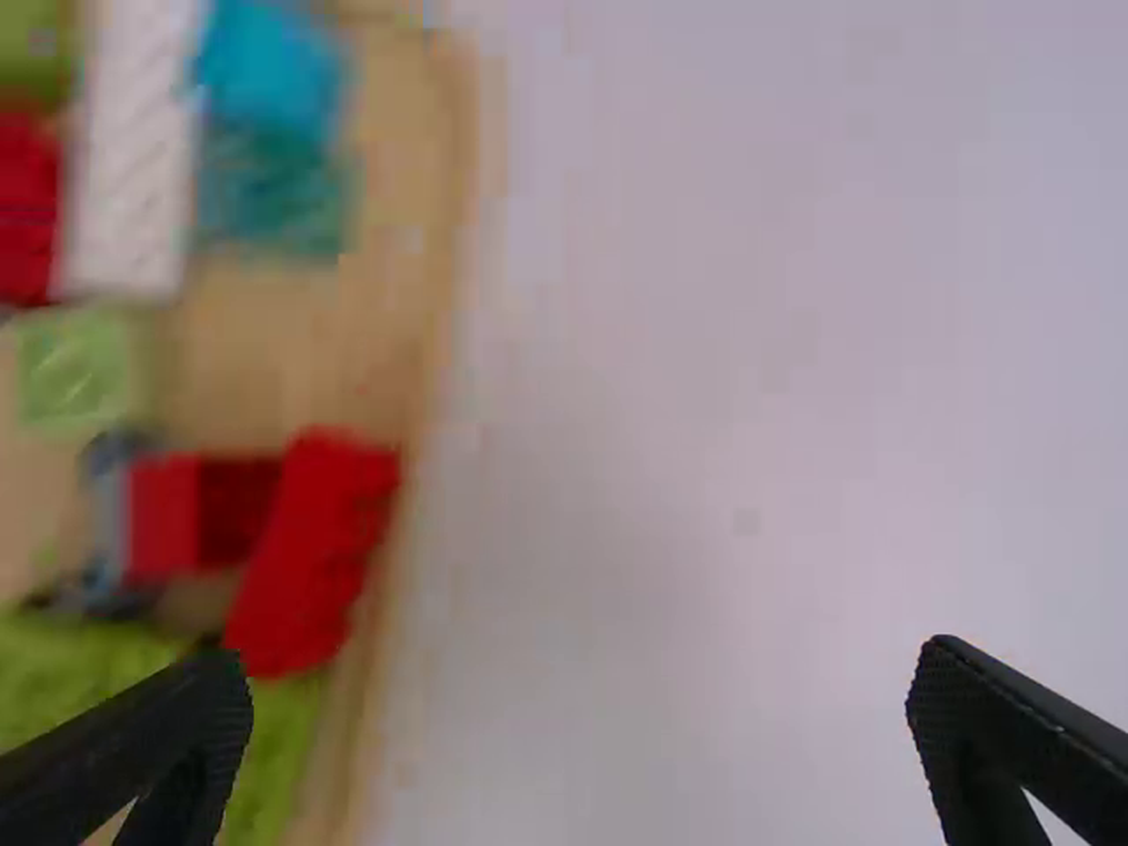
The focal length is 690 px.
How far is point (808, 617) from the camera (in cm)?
21.3
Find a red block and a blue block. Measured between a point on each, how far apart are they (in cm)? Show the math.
Red block: pixel (312, 556), depth ≈ 17.9 cm
Blue block: pixel (270, 73), depth ≈ 19.8 cm
Difference across the image ≈ 13.8 cm
Depth difference = 19.8 − 17.9 = 1.9 cm
Distance = √(difference across the image² + depth difference²) = √(13.8² + 1.9²) = 13.9 cm
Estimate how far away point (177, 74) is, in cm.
20.1
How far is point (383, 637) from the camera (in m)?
0.21
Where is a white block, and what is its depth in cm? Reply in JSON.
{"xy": [133, 148], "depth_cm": 20.0}
